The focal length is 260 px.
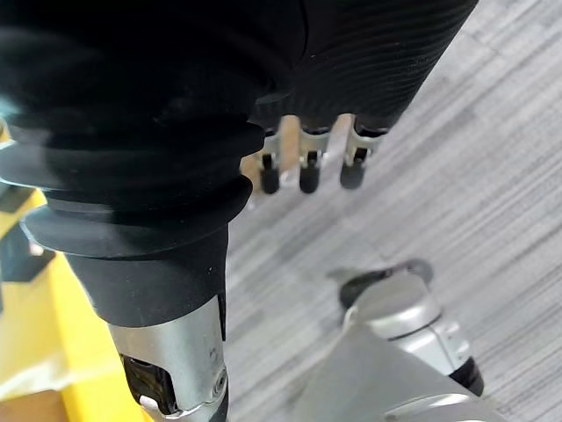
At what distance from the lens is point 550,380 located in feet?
1.426

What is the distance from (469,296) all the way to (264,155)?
518 millimetres

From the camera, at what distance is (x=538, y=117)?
0.479 metres

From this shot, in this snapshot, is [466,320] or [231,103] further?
[466,320]

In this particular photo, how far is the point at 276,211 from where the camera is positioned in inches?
24.87

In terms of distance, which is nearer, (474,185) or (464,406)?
(464,406)

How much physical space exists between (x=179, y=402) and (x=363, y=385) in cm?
14.8

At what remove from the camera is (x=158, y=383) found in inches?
2.60

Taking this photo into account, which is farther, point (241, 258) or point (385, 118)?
point (241, 258)

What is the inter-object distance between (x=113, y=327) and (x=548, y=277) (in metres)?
0.645

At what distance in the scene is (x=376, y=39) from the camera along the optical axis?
0.214ft

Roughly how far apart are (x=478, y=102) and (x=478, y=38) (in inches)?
5.73

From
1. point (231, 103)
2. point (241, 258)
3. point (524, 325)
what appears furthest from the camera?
point (241, 258)

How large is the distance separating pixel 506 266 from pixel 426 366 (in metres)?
0.427

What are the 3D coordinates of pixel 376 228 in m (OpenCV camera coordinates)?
(0.210, 0.011, 0.551)

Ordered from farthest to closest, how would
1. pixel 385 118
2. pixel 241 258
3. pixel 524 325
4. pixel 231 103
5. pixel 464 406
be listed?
pixel 241 258 → pixel 524 325 → pixel 464 406 → pixel 385 118 → pixel 231 103

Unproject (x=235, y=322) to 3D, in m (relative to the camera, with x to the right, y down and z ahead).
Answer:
(-0.094, 0.235, 0.625)

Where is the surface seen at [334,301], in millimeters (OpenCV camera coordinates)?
(124, 167, 557)

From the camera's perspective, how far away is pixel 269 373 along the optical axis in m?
0.583

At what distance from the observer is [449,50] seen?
550mm

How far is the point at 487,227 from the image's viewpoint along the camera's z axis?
48.9 centimetres

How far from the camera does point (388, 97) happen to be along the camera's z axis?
91 mm

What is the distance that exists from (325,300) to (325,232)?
145 mm
